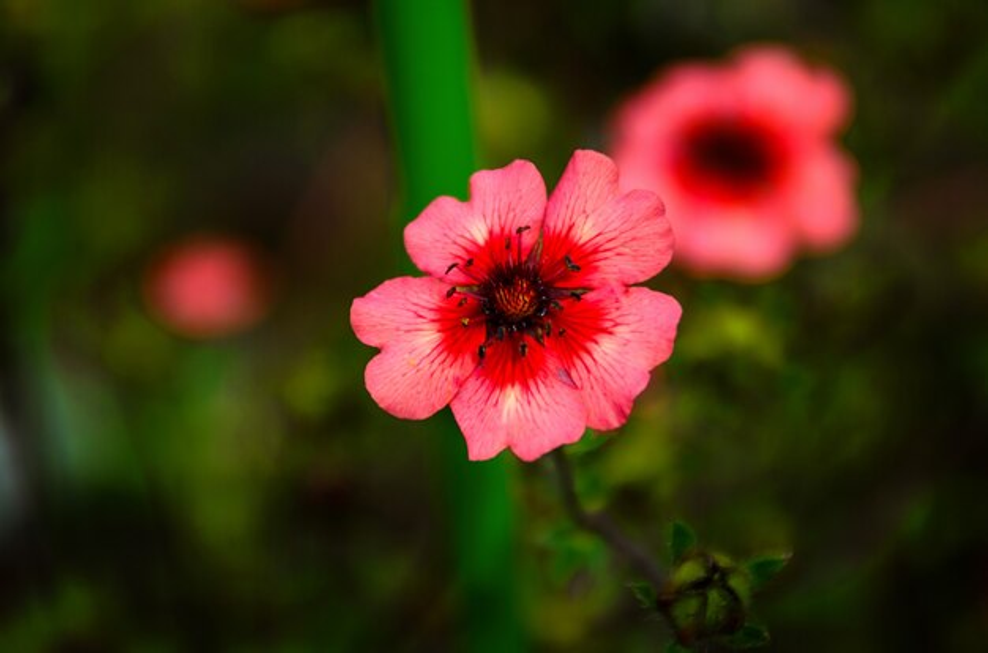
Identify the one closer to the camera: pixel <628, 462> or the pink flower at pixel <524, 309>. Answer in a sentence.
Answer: The pink flower at pixel <524, 309> sits closer.
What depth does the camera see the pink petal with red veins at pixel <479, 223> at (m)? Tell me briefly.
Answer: Roughly 0.125 metres.
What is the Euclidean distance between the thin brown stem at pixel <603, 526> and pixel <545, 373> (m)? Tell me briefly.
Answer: Roughly 0.019 metres.
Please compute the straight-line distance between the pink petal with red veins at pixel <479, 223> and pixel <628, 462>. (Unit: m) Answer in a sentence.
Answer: I'd say 0.055 metres.
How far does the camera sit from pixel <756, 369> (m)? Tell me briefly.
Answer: Roughly 0.172 metres.
